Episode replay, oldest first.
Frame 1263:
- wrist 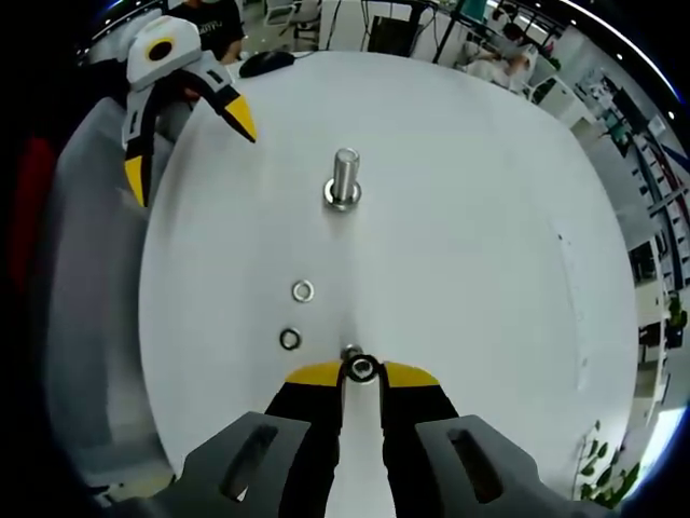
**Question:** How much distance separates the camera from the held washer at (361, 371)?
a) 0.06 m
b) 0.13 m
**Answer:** b

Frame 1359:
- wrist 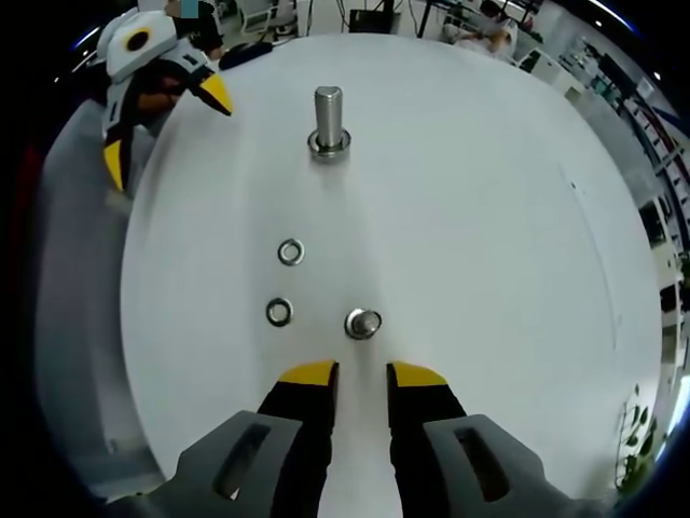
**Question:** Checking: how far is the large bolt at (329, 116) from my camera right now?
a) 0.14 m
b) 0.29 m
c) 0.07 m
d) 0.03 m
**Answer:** a

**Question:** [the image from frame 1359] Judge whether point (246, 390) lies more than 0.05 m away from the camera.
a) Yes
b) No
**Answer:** a

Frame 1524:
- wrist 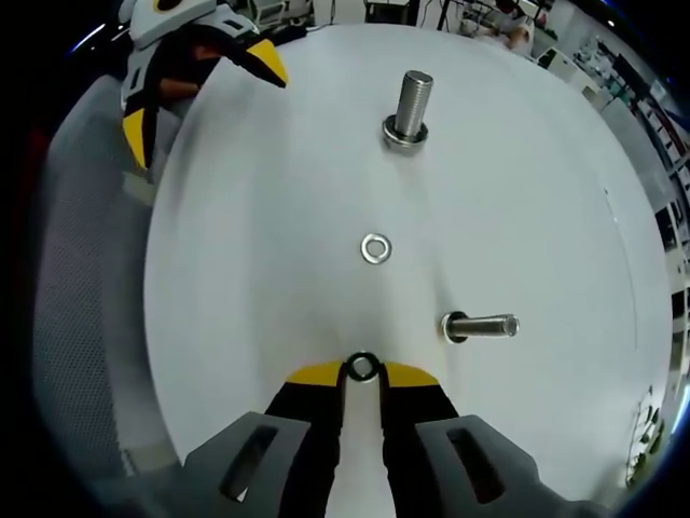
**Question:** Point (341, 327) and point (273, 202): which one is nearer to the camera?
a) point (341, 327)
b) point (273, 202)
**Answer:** a

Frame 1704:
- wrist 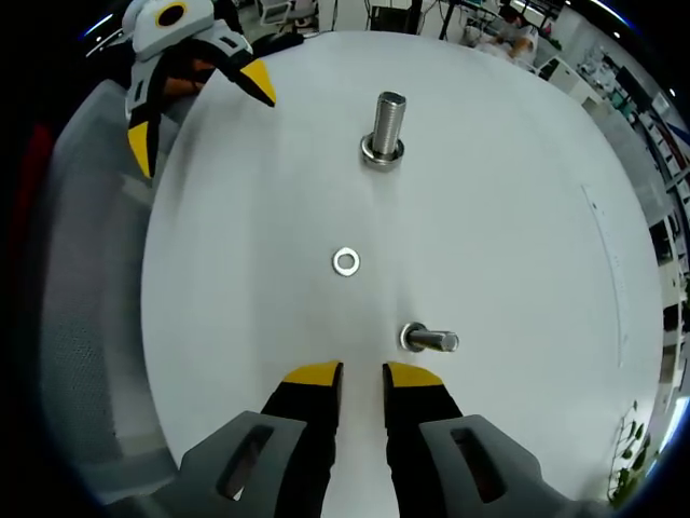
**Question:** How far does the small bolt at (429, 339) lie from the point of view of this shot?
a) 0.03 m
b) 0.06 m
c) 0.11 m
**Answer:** c

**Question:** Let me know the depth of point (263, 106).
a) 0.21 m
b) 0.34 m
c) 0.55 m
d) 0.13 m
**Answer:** a

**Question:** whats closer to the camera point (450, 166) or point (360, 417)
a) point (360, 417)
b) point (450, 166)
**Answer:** a

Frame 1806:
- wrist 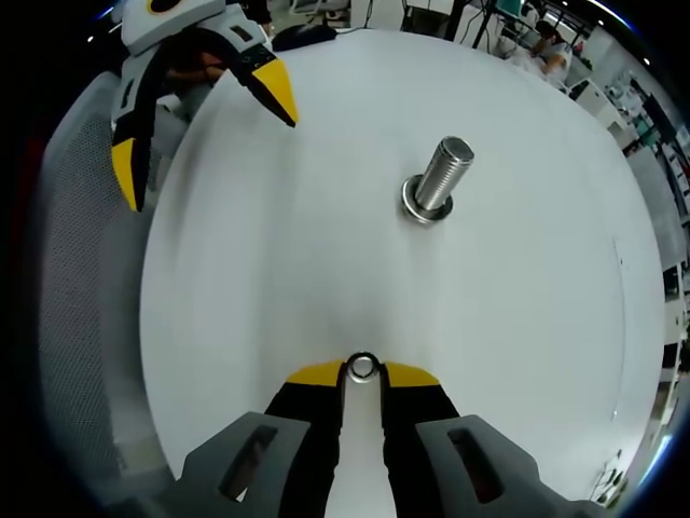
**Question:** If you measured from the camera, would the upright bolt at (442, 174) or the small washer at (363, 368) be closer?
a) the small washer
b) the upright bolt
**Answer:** b

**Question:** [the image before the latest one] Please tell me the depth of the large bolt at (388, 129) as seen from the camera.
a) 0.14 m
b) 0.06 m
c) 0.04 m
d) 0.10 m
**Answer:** a

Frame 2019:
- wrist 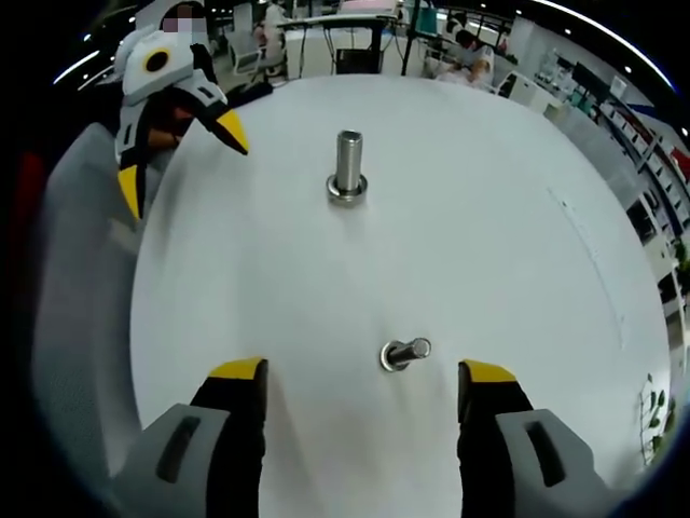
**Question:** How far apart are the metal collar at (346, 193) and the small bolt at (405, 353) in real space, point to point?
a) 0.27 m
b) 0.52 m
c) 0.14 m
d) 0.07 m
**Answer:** c

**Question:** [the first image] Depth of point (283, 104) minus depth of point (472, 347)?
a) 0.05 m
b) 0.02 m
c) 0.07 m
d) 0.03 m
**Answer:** c

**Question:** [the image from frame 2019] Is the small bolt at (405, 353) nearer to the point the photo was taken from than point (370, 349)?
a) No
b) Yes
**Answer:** b

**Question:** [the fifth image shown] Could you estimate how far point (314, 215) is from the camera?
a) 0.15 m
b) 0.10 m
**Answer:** a

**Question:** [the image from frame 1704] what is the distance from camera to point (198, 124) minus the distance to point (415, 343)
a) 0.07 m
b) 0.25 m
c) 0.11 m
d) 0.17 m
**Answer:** a

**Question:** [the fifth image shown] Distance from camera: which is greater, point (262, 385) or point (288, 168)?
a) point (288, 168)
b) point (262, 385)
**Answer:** a

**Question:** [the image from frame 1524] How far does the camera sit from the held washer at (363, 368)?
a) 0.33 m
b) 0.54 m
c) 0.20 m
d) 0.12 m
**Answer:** d

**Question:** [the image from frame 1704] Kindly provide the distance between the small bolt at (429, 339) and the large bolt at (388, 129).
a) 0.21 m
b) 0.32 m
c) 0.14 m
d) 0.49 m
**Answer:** c

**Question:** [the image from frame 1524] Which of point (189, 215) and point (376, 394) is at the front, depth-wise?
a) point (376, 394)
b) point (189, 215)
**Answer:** a

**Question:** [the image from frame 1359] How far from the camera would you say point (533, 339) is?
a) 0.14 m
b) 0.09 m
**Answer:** a

